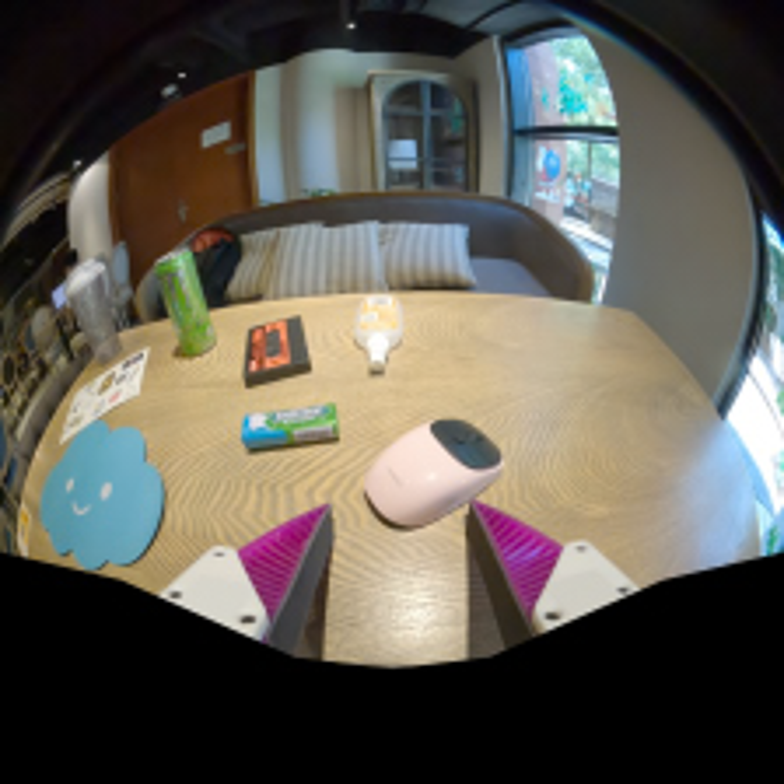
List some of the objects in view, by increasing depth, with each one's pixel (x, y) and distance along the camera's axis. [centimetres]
- pink hair removal device: [435, 470]; 19.6 cm
- green can: [176, 274]; 29.2 cm
- white orange bottle: [379, 320]; 36.4 cm
- striped pillow: [414, 257]; 102.6 cm
- striped pillow: [309, 260]; 102.9 cm
- striped pillow: [260, 246]; 116.8 cm
- gray sofa: [512, 250]; 119.3 cm

